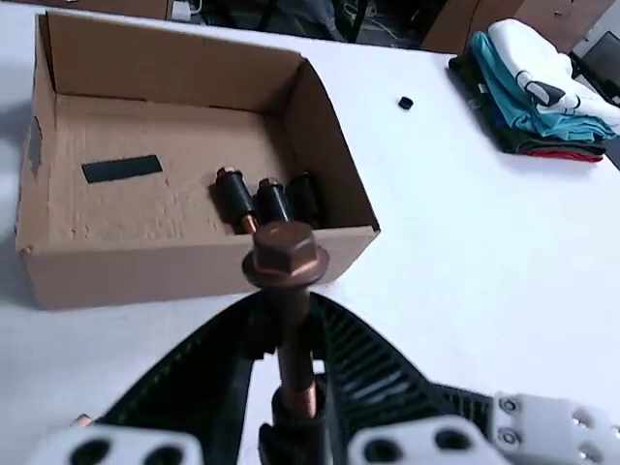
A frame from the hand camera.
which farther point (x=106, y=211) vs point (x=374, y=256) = point (x=374, y=256)
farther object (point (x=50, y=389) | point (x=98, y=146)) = point (x=98, y=146)
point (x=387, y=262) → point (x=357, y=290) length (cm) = 4
